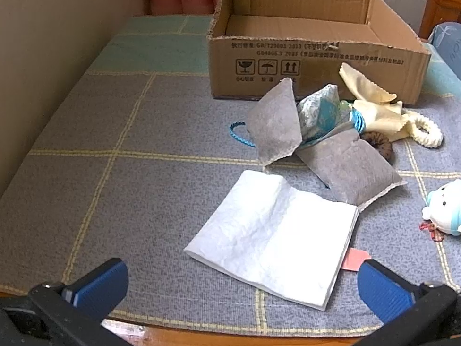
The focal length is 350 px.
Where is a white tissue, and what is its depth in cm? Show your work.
Location: (283, 239)
Endpoints: (215, 210), (341, 261)
Apparent size = sqrt((341 - 215)^2 + (261 - 210)^2) = 136 px
True size: about 10.6 cm
Depth = focal length * true size / apparent size = 350 * 10.6 / 136 = 27.3 cm
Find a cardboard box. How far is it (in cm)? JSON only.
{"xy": [364, 30], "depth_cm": 53.5}
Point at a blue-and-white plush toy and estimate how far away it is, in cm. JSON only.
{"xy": [453, 210], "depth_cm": 25.1}
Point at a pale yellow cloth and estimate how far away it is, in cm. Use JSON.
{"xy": [385, 117], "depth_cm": 34.4}
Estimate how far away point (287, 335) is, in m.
0.22
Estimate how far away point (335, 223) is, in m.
0.27
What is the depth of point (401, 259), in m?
0.26
